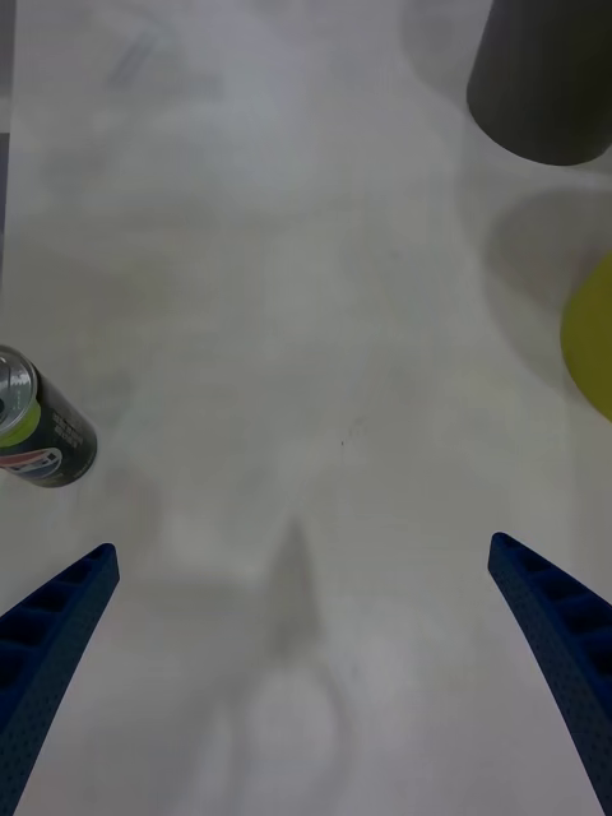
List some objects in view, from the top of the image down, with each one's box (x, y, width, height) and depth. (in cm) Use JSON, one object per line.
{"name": "dark gray cup", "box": [468, 0, 144, 164], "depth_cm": 41.0}
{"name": "black soda can", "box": [0, 346, 97, 141], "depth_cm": 25.9}

